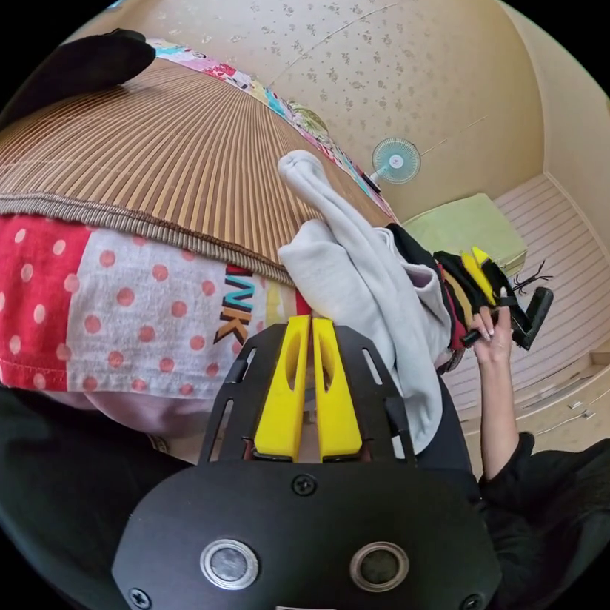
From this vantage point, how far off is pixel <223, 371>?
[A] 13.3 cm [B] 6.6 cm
A

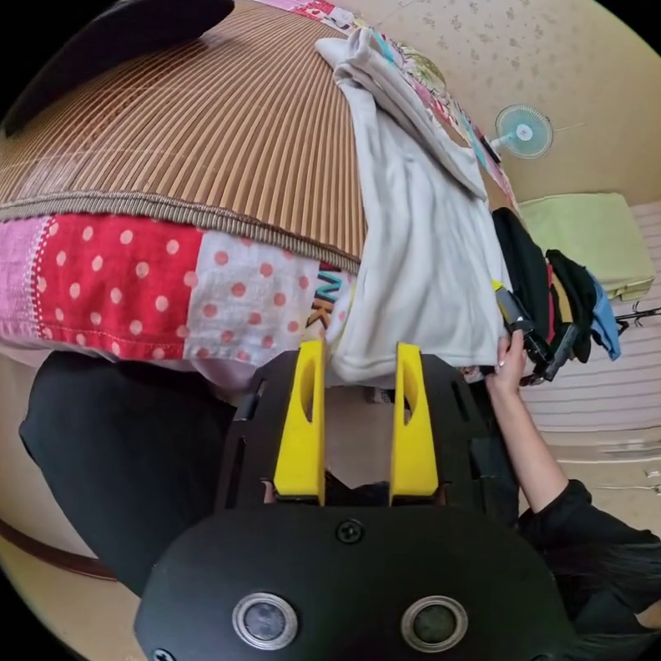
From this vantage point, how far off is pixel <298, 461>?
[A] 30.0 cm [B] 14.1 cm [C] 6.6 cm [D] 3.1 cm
C

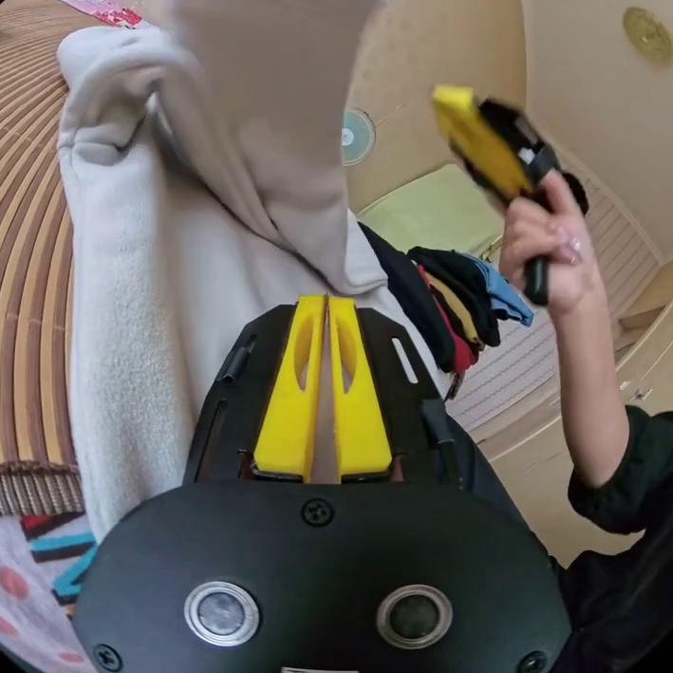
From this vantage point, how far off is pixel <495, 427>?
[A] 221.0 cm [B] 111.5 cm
A

